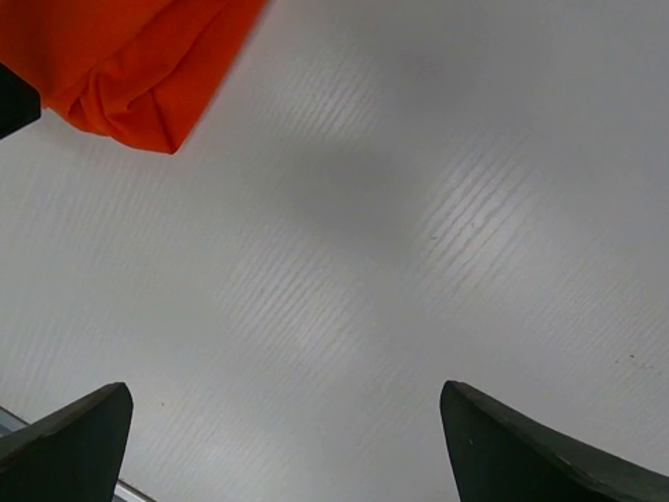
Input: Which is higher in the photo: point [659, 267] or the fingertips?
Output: Point [659, 267]
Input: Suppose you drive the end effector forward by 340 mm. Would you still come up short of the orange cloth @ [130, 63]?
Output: No
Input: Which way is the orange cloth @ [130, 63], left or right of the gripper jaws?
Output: left
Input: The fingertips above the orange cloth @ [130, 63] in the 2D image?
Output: No
